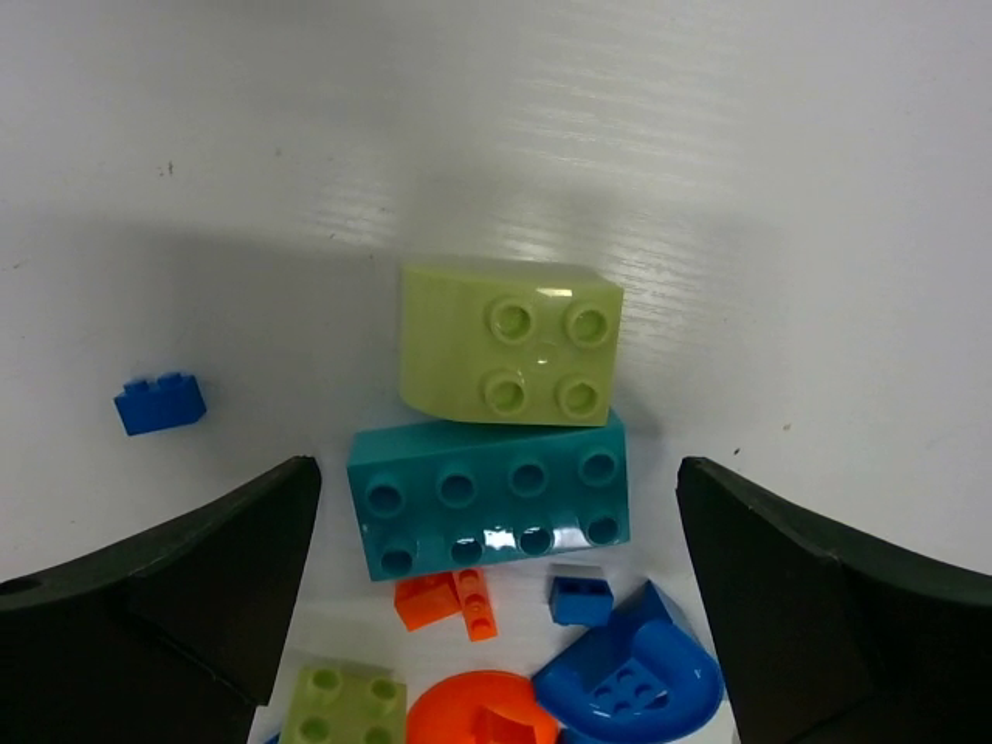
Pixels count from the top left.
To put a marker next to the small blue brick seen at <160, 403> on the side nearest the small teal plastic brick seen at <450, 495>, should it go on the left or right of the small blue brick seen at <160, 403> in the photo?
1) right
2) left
1) right
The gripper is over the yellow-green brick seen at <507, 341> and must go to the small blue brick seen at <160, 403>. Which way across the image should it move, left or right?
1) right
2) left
2) left
